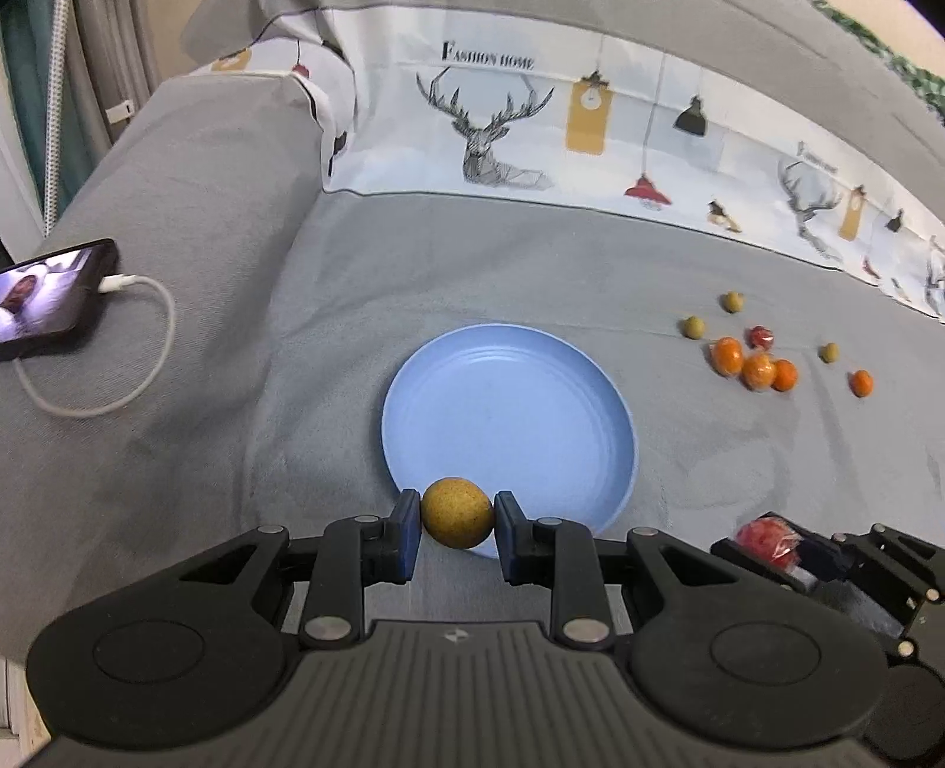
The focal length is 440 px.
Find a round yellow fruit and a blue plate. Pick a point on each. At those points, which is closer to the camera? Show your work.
Round yellow fruit: pixel (458, 513), depth ~ 13.4 cm
Blue plate: pixel (497, 406), depth ~ 35.9 cm
Comparison: 13.4 < 35.9
Closer: round yellow fruit
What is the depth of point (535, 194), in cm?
53.6
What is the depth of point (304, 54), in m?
0.398
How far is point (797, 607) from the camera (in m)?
0.053
